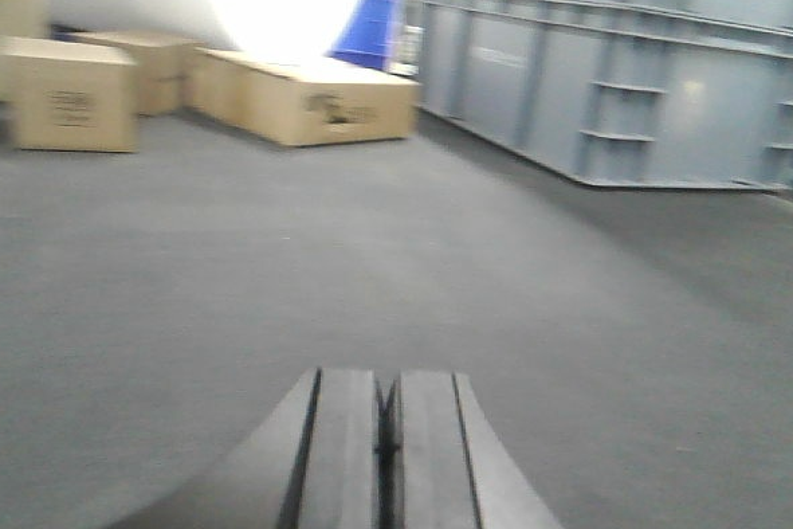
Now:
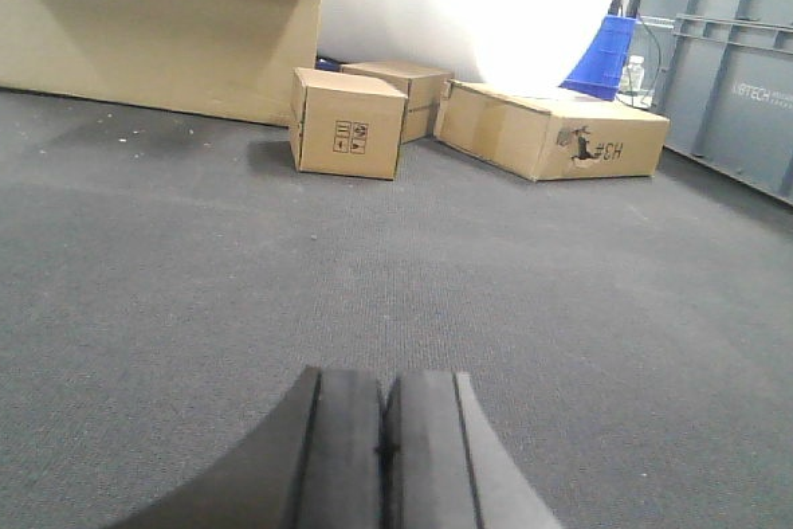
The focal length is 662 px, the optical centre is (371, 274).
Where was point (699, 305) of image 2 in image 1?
[418, 251]
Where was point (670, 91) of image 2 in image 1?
[425, 57]
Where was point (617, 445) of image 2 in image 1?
hidden
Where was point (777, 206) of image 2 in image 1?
[514, 158]
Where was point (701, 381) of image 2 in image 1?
[399, 320]
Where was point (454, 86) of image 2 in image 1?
[200, 54]
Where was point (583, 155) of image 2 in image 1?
[333, 119]
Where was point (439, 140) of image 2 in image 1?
[195, 111]
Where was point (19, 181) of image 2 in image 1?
out of view
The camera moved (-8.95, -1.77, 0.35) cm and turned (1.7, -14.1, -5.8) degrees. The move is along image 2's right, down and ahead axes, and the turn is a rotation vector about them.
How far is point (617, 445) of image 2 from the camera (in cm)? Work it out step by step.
Same point in image 1: hidden, so can't triangulate
Estimated depth: about 36.0 cm
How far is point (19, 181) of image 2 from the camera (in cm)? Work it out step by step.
Same point in image 1: out of view, so can't triangulate
Estimated depth: about 59.7 cm
